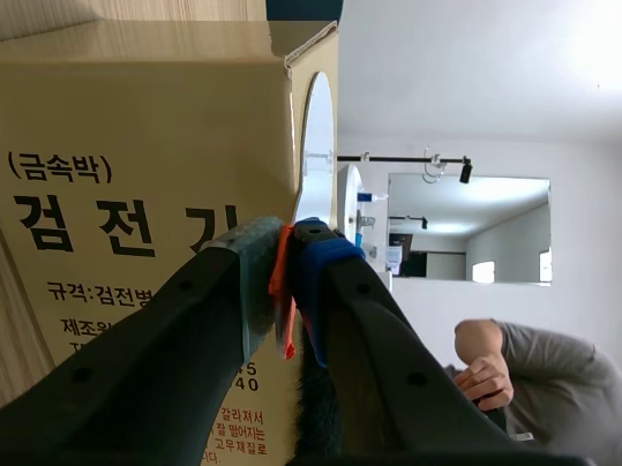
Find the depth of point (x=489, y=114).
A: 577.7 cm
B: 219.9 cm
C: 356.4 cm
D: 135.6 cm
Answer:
B
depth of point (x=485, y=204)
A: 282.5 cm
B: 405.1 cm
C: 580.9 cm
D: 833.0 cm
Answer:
A
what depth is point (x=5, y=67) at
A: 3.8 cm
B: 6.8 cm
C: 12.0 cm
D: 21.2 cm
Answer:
C
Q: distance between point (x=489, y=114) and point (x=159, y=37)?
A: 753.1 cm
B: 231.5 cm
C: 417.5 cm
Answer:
B
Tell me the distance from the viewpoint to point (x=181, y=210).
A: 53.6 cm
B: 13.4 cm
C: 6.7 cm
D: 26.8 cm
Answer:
B
